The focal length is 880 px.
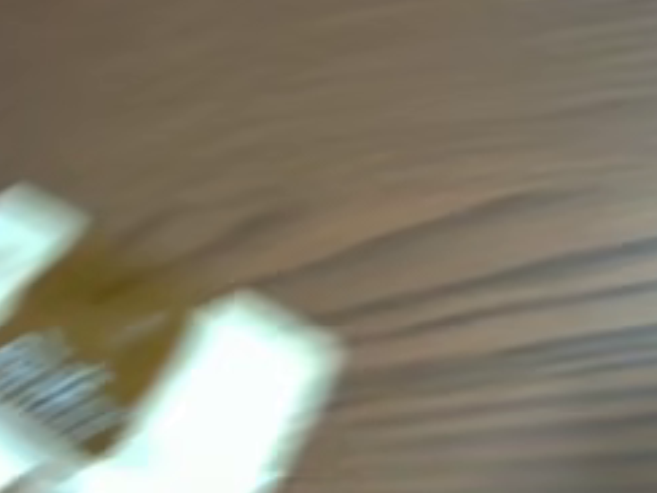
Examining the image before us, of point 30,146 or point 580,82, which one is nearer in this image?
point 580,82

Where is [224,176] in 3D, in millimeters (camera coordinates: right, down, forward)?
(-32, -22, 284)

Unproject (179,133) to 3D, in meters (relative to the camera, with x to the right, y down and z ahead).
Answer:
(-0.048, -0.037, 0.297)

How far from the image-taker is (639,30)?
216 mm

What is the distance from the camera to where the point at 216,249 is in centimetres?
28.1

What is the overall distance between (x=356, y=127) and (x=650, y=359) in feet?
0.356

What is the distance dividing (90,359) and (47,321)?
0.022 metres

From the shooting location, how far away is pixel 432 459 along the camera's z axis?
230 mm

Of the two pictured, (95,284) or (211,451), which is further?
(95,284)

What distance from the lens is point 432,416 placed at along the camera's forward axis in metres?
0.232

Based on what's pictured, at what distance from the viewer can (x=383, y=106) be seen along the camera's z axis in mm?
255

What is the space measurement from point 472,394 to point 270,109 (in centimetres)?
11.0

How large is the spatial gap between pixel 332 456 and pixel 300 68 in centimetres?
11.7

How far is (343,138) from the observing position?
26.1 centimetres

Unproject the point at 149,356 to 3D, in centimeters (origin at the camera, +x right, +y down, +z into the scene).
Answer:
(-5.4, 3.4, 27.7)

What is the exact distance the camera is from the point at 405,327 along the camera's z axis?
240mm

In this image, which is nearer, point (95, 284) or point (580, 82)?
point (580, 82)

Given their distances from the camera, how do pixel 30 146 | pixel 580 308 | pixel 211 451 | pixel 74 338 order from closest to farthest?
pixel 580 308 → pixel 211 451 → pixel 74 338 → pixel 30 146

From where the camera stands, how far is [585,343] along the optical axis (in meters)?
0.212

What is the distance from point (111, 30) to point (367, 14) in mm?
105

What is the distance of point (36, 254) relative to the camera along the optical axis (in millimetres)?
314

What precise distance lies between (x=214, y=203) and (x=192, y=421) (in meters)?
0.069

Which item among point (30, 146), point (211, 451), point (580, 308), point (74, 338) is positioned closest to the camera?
point (580, 308)
